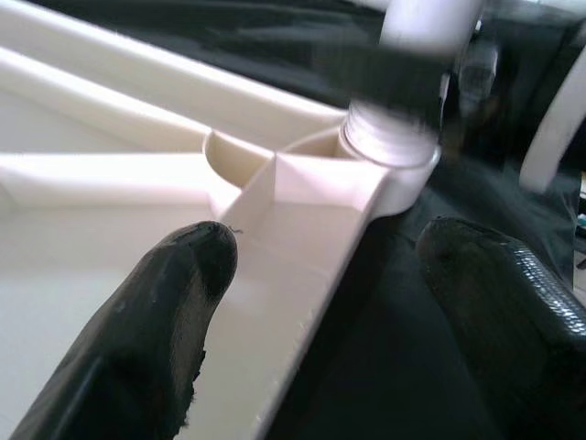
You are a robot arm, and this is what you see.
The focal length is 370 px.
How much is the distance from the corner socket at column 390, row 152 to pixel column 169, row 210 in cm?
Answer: 11.3 cm
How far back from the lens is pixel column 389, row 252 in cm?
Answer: 20.5 cm
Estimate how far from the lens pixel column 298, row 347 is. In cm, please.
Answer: 14.3 cm
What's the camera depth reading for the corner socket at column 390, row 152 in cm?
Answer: 18.1 cm
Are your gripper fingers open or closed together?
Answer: Open, with a wide gap
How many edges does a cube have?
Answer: A cube has 12 edges.
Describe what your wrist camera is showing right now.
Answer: Two dark, glossy gripper fingers reach in from the bottom of the view, on either side of the corner of a white plastic piece with raised ribs. A white cylindrical part with ridges near its base stands at that corner, partly hidden by a blurry dark shape. The surface around it is covered in something black and shiny.
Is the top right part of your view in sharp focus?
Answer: No, the objects in the top right are noticeably blurry.
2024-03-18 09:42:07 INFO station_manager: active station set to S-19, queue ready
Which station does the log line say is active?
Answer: The log line gives the active station as S-19.
